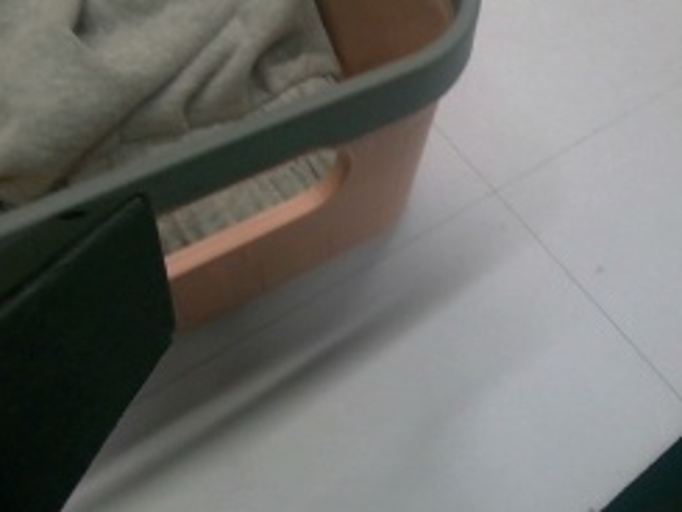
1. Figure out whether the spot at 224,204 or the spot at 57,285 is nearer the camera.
the spot at 57,285
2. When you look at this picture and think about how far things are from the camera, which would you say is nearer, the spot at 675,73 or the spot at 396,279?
the spot at 396,279
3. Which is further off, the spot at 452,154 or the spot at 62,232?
the spot at 452,154
